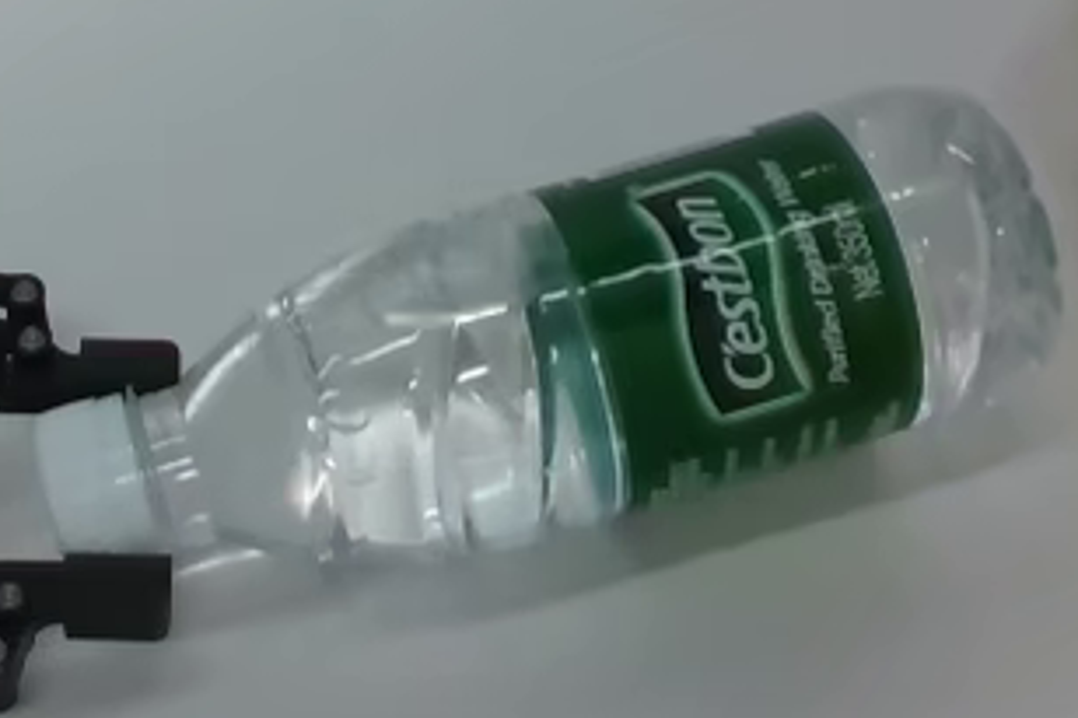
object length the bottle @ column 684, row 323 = 17 centimeters
